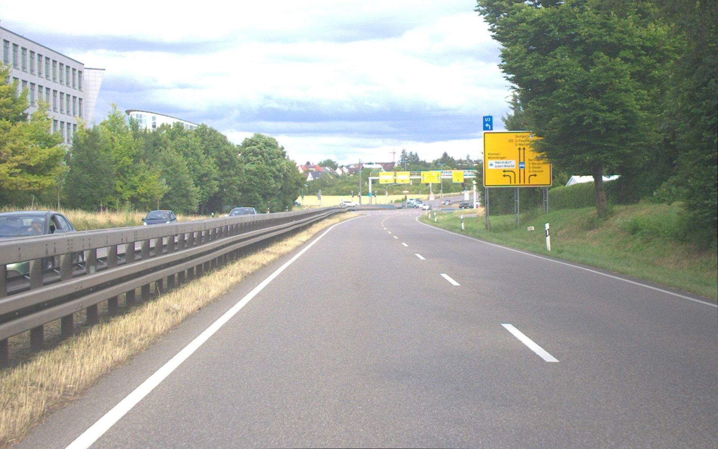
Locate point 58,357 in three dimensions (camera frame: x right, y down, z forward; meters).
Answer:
(-2.74, 1.26, 11.79)

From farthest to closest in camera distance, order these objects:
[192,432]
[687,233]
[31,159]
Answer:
[31,159], [687,233], [192,432]

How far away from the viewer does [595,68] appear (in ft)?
173

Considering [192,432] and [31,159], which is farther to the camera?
[31,159]

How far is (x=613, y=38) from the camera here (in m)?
50.1

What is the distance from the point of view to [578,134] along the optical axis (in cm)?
5301

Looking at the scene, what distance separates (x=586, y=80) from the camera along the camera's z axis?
167 feet

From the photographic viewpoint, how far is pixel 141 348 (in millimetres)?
12898

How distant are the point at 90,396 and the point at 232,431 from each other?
201 cm

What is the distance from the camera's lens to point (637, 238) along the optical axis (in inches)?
1849

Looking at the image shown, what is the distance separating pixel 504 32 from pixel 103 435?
4946cm

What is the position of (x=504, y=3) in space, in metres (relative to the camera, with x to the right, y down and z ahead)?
(6.44, -9.34, 55.71)

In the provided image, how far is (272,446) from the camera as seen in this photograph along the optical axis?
8010 mm

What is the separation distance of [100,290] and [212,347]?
52.0 inches

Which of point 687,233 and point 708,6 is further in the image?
point 687,233

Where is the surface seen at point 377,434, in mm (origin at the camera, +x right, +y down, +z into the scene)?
(141, 1414, 8494)

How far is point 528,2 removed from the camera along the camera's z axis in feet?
173

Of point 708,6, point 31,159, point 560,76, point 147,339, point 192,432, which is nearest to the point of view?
point 192,432

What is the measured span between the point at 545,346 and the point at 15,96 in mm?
70526

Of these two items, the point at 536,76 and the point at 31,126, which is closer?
the point at 536,76

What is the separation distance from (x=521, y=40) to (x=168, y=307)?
3936cm

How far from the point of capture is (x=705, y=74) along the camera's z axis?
35.3 metres

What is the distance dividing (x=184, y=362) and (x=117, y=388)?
176 centimetres
